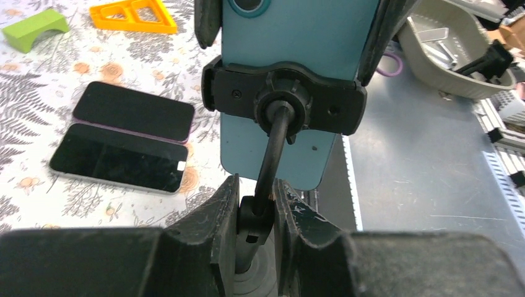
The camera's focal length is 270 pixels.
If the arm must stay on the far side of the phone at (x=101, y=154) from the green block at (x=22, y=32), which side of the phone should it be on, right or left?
right

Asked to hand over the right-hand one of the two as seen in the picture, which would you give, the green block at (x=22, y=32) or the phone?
the phone

